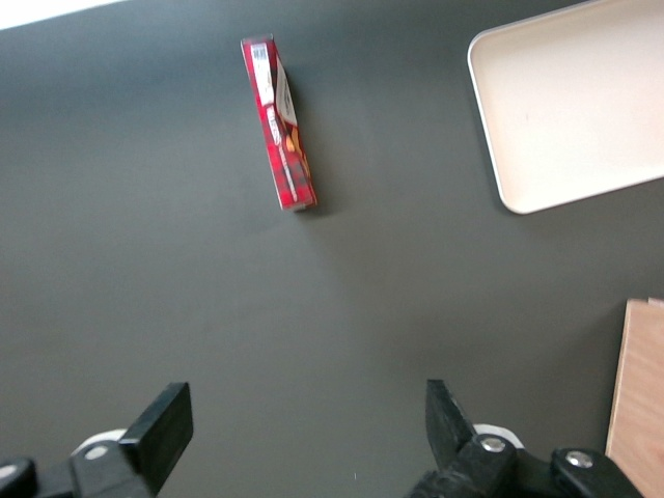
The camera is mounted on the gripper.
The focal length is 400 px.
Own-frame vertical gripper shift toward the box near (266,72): Up.
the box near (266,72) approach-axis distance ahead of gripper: 35.9 centimetres.
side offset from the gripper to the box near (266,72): Left by 6.8 centimetres.
